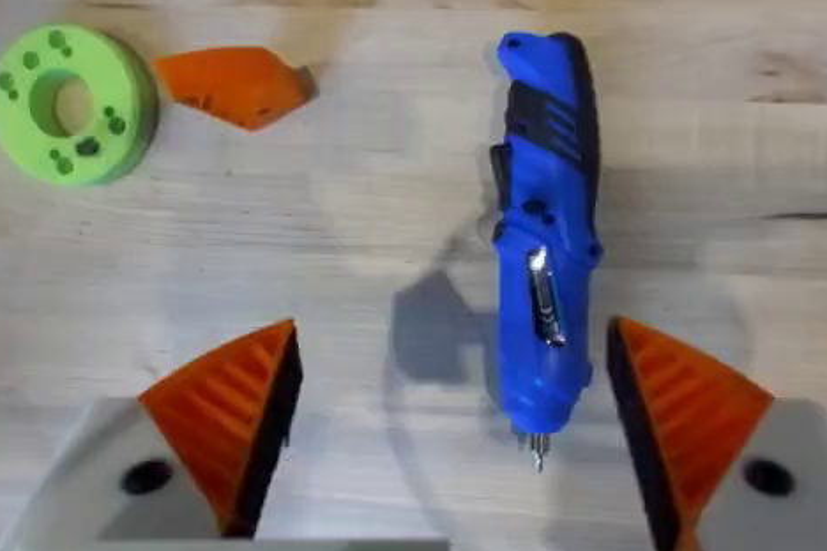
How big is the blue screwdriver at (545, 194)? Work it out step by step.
Actual span: about 20.1 cm
Endpoints: (542, 35), (550, 436)
Span in the image = sqrt((550 - 542)^2 + (436 - 35)^2) = 401 px
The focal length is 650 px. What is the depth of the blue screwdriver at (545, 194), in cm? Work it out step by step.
Distance = focal length * actual span / span in the image = 650 * 20.1 / 401 = 32.6 cm
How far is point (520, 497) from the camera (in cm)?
37.5
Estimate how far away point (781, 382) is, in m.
0.35
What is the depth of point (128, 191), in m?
0.38
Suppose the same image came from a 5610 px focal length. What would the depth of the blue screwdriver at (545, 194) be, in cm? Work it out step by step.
Distance = focal length * actual span / span in the image = 5610 * 20.1 / 401 = 281.2 cm
